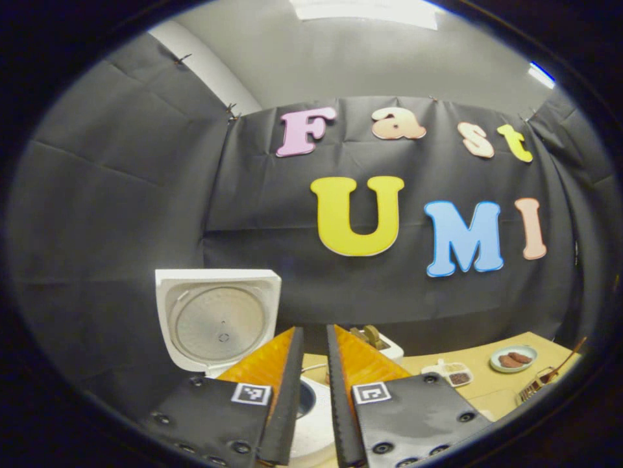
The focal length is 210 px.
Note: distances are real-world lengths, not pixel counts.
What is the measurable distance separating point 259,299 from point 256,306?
22 millimetres

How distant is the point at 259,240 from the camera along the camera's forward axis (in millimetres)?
868

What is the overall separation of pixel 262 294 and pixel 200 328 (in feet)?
0.555

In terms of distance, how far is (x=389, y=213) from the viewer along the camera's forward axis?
29.76 inches

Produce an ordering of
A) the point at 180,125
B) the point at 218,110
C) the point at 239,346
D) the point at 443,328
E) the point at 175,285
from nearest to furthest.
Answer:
1. the point at 175,285
2. the point at 239,346
3. the point at 443,328
4. the point at 180,125
5. the point at 218,110

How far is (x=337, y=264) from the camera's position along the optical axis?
776 mm

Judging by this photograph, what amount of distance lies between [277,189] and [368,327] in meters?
0.730

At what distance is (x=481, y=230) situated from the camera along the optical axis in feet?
2.136

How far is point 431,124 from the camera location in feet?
2.560

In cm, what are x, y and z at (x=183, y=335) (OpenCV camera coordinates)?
(-25.7, 22.8, 30.8)

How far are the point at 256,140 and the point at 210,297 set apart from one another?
3.302 feet

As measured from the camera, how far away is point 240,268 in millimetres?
864

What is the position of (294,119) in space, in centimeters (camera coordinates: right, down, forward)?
(-9.5, -73.0, 99.7)

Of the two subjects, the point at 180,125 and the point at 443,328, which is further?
the point at 180,125

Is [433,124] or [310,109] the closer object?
[433,124]

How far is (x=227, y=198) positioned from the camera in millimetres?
965

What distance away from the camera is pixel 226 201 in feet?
3.148
